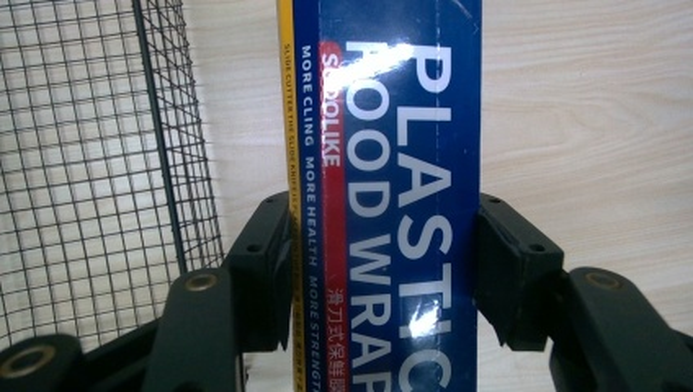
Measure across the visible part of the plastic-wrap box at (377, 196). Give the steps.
Physical size ≈ 4.5 cm
Opposite edges: (291, 196), (478, 196)
Size in the image = 478 - 291 = 187 px
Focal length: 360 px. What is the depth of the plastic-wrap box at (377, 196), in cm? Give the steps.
Distance from the camera = focal length × physical size / size in the image = 360 × 4.5 / 187 = 8.7 cm
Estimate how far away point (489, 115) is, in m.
0.26
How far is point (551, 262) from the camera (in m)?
0.07
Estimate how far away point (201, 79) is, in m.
0.24
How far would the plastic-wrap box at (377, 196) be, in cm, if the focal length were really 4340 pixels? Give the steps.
Distance from the camera = focal length × physical size / size in the image = 4340 × 4.5 / 187 = 104.4 cm
